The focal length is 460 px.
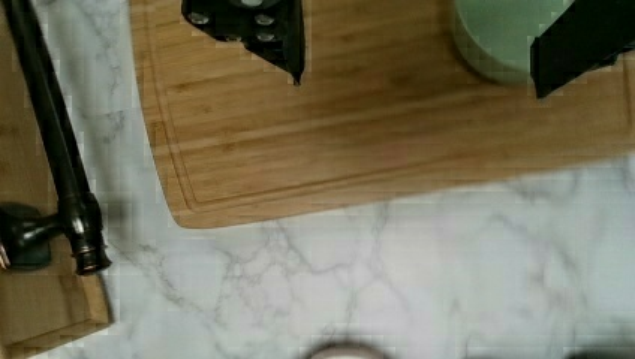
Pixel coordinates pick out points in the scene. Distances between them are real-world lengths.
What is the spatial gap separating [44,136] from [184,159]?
0.347 feet

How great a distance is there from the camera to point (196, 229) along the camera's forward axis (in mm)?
412

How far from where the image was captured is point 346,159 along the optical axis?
391mm

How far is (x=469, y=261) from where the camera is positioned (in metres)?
0.390

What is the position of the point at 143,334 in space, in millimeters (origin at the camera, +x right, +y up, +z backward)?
(-159, -140, -408)

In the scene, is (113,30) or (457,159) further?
(113,30)

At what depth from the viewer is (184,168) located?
1.316 ft

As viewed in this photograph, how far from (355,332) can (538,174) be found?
204 mm

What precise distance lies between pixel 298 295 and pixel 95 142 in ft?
0.765

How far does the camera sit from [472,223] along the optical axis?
39.3cm

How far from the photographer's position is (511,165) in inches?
14.97

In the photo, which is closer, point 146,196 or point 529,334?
point 529,334

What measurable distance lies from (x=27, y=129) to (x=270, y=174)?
8.10 inches

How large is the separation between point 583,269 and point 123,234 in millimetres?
396

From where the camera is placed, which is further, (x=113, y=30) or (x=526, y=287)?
(x=113, y=30)

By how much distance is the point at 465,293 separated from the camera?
0.388m

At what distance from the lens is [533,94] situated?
0.382m

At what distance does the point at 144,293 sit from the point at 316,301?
0.153m

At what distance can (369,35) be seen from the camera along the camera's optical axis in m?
0.399

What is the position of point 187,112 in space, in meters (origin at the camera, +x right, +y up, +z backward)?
(-0.120, 0.054, -0.405)

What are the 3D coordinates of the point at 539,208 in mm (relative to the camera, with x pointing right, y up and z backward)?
(181, -29, -389)
